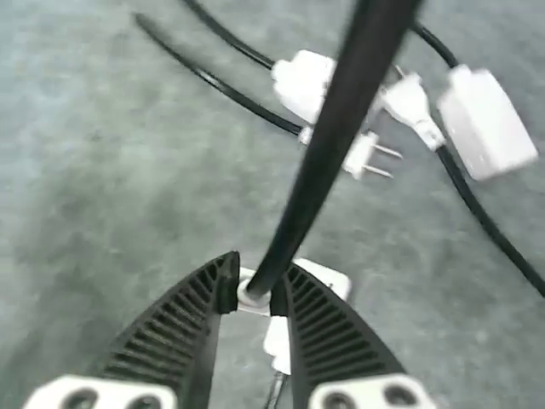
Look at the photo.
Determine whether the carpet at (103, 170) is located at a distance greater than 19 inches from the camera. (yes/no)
No
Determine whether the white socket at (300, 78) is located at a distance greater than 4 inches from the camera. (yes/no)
Yes
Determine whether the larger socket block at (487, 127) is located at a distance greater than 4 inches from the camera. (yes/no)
Yes
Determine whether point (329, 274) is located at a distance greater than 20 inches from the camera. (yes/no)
No
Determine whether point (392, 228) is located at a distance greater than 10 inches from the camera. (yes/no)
No
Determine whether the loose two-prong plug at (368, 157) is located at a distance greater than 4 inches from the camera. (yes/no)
Yes
